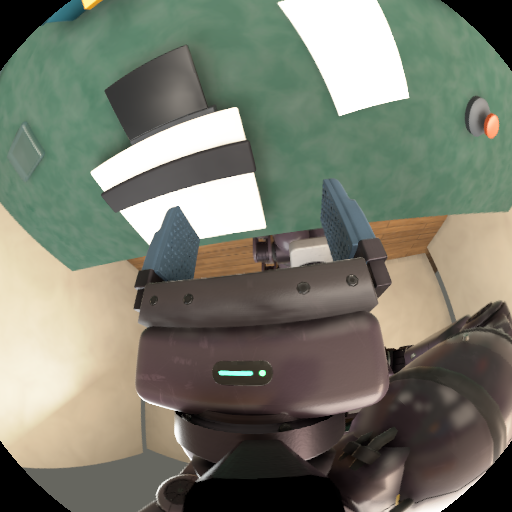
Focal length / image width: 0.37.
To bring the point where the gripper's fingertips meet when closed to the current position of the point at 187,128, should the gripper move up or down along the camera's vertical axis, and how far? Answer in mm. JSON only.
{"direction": "up", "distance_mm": 127}

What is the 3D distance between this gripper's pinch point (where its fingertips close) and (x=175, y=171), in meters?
0.175

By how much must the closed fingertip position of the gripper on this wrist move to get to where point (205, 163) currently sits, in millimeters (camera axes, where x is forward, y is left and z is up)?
(99, 65, 92)

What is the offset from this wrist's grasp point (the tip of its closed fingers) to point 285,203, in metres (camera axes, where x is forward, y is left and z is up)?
(0.210, -0.056, 0.066)

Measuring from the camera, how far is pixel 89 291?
1.209 m

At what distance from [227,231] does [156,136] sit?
0.211 m

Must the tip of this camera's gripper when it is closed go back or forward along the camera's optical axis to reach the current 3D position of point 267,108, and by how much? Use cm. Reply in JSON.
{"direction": "forward", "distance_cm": 6.8}

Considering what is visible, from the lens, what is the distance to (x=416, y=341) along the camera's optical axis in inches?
53.09

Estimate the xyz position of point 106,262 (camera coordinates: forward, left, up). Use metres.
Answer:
(0.479, 0.480, -0.021)

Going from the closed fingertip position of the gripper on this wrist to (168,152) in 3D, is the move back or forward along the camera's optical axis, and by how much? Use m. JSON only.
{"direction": "forward", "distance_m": 0.085}

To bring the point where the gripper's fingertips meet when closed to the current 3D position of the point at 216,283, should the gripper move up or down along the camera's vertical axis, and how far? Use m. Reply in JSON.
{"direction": "down", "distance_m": 0.041}

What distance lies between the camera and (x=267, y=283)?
2.62 inches

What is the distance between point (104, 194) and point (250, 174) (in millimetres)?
253

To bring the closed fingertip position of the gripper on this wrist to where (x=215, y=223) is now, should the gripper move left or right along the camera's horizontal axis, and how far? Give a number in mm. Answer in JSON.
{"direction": "left", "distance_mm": 71}

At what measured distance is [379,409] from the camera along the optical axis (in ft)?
0.202

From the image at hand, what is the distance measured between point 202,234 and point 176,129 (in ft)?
0.677

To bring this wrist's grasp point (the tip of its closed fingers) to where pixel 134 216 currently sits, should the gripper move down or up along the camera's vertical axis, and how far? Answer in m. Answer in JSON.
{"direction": "up", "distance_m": 0.044}

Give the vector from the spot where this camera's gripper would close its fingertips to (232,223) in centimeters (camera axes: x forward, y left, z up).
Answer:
(20.9, 4.0, 2.8)

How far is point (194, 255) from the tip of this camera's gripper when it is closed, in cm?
5.3

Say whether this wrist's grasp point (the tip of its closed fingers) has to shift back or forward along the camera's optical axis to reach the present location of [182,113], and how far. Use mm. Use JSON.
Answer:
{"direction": "forward", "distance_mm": 44}
